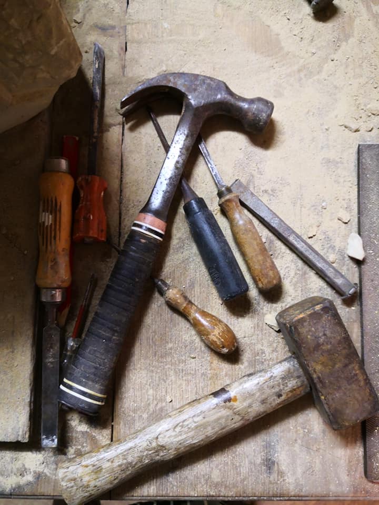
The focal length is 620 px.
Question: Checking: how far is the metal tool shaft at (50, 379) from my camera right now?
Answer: Roughly 22.5 inches.

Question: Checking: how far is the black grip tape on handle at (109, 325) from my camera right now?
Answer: Roughly 22.1 inches.

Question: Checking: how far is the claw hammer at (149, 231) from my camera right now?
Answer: Roughly 22.4 inches.

